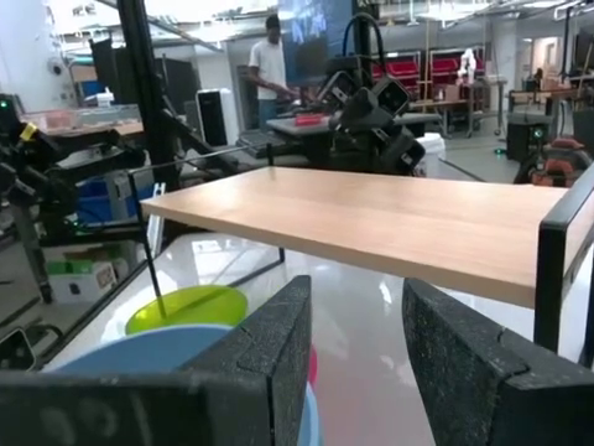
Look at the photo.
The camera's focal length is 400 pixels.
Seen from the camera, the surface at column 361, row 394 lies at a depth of 31cm.
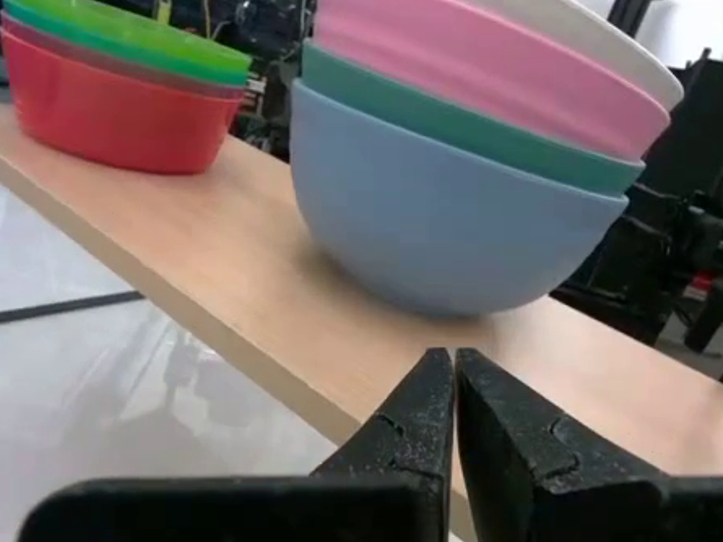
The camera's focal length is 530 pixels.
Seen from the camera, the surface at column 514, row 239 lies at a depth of 18cm.
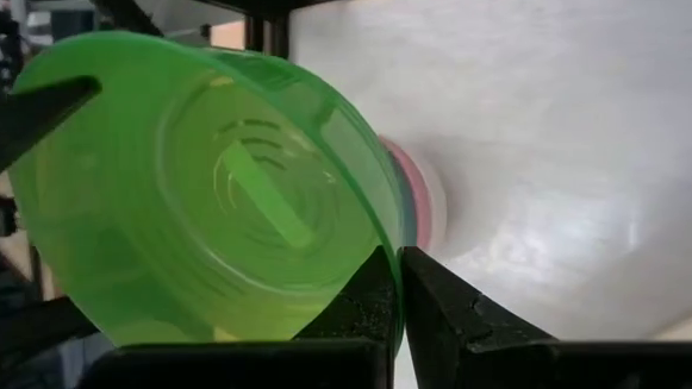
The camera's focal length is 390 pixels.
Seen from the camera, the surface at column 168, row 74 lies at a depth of 12cm.
